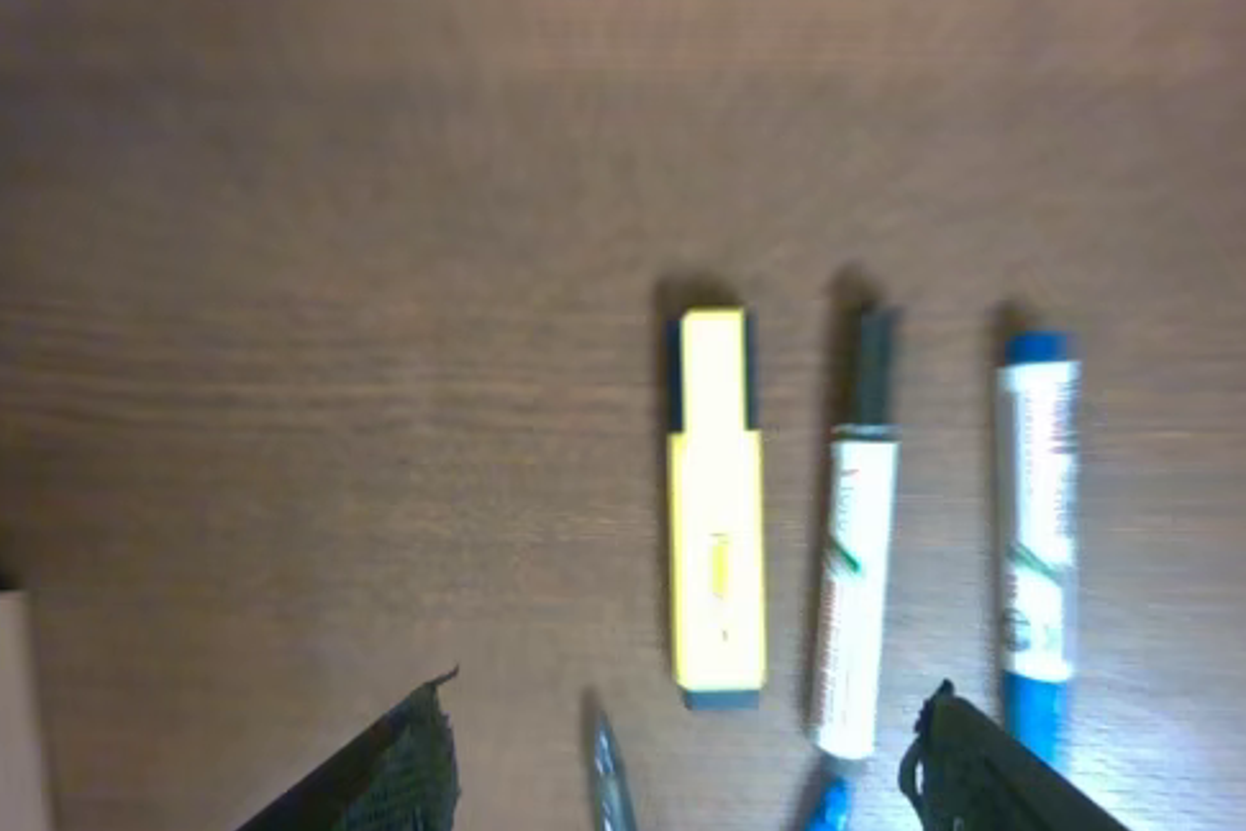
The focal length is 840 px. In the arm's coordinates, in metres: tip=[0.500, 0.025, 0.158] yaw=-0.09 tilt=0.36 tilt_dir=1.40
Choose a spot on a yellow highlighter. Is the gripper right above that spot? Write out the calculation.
Yellow highlighter: pixel (716, 557)
Spot straight below the gripper: (677, 517)
Offset right in the picture ≈ 0.011 m
Offset up in the picture ≈ -0.012 m
Picture right, in the arm's axes = (cos(yaw), sin(yaw)) = (cos(-0.09), sin(-0.09)) = (0.996, -0.090)
Picture up, in the arm's axes = (-sin(yaw), cos(yaw)) = (0.090, 0.996)
Move = offset right * picture right + offset up * picture up = 0.011 * (0.996, -0.090) + (-0.012) * (0.090, 0.996) = (0.010, -0.013) m
Goal = tip + move = (0.500, 0.025) + (0.010, -0.013) = (0.510, 0.012) m
Length of the move = sqrt(0.010^2 + (-0.013)^2) = 0.016 m
Lined up (within 0.02 m)? 0.016 < 0.02, so yes
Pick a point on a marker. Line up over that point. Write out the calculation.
Marker: pixel (1037, 434)
Spot straight below the gripper: (677, 517)
Offset right in the picture ≈ 0.103 m
Offset up in the picture ≈ 0.023 m
Picture right, in the arm's axes = (cos(yaw), sin(yaw)) = (cos(-0.09), sin(-0.09)) = (0.996, -0.090)
Picture up, in the arm's axes = (-sin(yaw), cos(yaw)) = (0.090, 0.996)
Move = offset right * picture right + offset up * picture up = 0.103 * (0.996, -0.090) + 0.023 * (0.090, 0.996) = (0.105, 0.014) m
Goal = tip + move = (0.500, 0.025) + (0.105, 0.014) = (0.605, 0.039) m
Length of the move = sqrt(0.105^2 + 0.014^2) = 0.106 m
Already lined up (within 0.02 m)? 0.106 >= 0.02, so no
